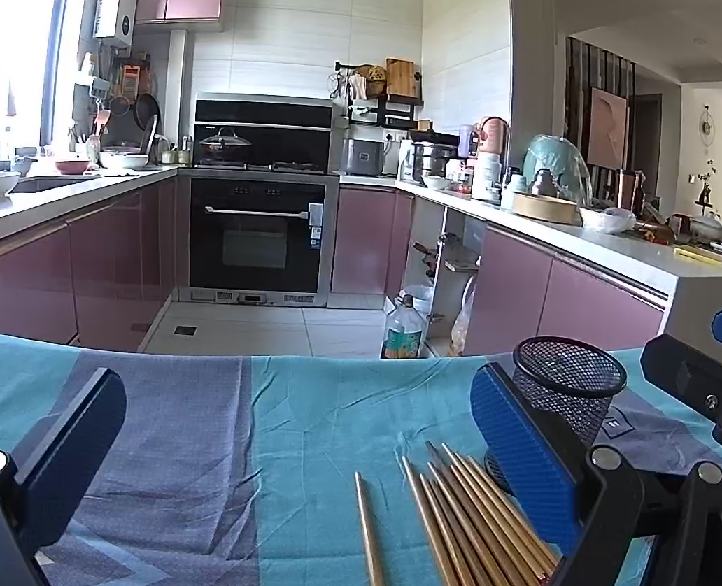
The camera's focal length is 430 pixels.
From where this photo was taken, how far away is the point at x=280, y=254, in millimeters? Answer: 2400 millimeters
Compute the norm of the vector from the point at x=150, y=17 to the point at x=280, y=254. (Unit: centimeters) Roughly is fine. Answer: 171 centimeters
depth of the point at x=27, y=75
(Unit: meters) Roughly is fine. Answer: 1.39 meters
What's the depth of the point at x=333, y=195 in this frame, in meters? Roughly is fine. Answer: 2.33 meters
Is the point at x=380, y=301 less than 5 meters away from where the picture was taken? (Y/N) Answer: Y
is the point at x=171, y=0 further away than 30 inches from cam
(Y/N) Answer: Y
